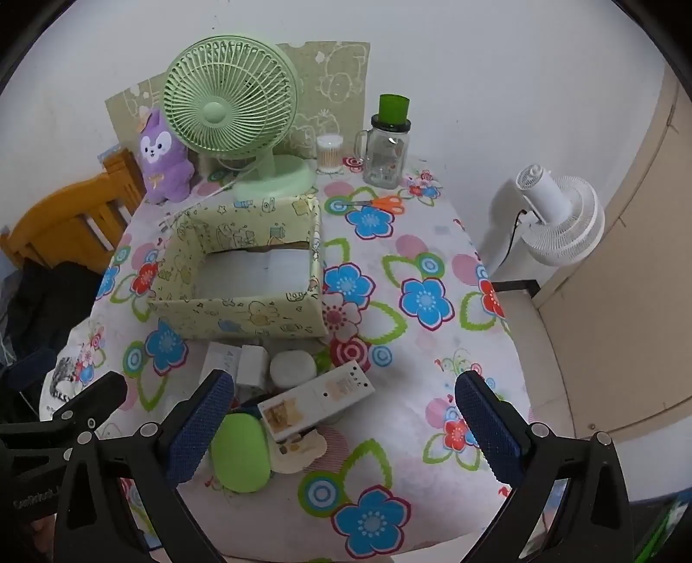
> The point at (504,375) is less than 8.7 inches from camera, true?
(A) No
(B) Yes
A
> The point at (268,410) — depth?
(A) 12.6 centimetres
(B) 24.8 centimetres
B
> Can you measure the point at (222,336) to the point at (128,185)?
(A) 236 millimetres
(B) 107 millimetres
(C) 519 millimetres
C
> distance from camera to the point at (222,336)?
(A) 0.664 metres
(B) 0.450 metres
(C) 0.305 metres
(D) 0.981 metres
C
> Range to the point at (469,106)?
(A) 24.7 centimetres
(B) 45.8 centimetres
B
